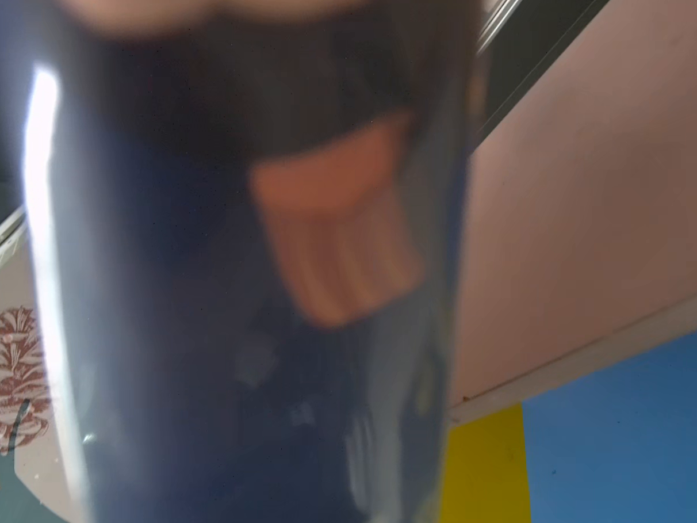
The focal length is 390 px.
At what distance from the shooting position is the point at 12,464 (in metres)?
0.52

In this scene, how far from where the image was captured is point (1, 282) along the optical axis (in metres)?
0.64

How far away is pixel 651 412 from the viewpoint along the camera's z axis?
38.3cm

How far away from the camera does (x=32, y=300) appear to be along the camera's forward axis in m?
0.65

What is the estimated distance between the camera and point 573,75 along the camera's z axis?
24.6 centimetres

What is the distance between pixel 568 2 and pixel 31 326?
85.9 centimetres

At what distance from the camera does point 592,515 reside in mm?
378

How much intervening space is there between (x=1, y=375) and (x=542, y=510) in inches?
31.49

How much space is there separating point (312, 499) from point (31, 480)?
2.083ft

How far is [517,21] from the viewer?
0.39 meters

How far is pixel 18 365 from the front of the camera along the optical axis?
1.929 feet

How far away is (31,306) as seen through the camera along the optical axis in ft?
2.11

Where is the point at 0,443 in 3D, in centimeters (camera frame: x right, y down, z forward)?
(-55.0, 26.9, 52.9)

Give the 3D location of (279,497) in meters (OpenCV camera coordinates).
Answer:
(-0.032, 0.100, 0.167)

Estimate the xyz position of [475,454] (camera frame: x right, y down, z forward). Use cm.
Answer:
(13.4, 19.7, 43.1)
